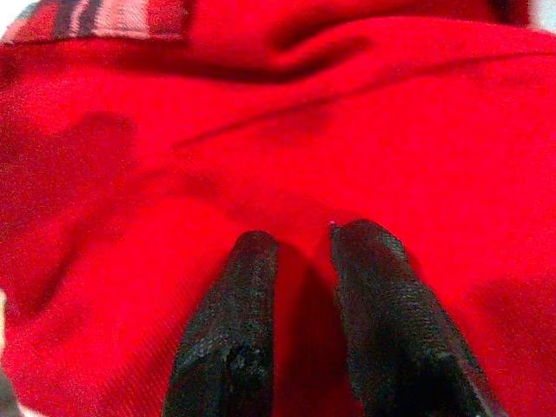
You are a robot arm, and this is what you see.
Between the point at (193, 207) and the point at (547, 404), what's the distance in m? No need to be exact.
=> around 0.11m
Is the point at (128, 113) less than 0.081m away from where the picture was taken? True or false?
=> false
distance from camera to the point at (193, 207) in m? No need to be exact.
=> around 0.12m
